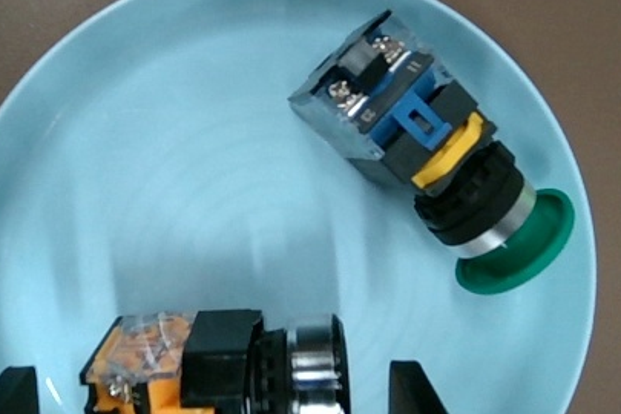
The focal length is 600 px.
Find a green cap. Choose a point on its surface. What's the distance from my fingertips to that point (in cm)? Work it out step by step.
Where the fingertips would meet: pixel (217, 377), depth ≈ 16.4 cm
Green cap: pixel (529, 252), depth ≈ 15.8 cm
Ahead = object depth - fingertip depth = 15.8 - 16.4 = -0.6 cm
Right of the fingertips ≈ 8.4 cm
Down from the fingertips ≈ -3.6 cm
Distance = √(ahead² + right² + down²) = √((-0.6)² + 8.4² + (-3.6)²) = 9.2 cm
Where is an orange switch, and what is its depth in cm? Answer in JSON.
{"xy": [197, 391], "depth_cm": 14.5}
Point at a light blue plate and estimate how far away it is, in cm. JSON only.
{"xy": [82, 161], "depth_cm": 17.6}
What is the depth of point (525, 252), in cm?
15.8
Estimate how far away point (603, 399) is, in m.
0.196
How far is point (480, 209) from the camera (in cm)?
15.5
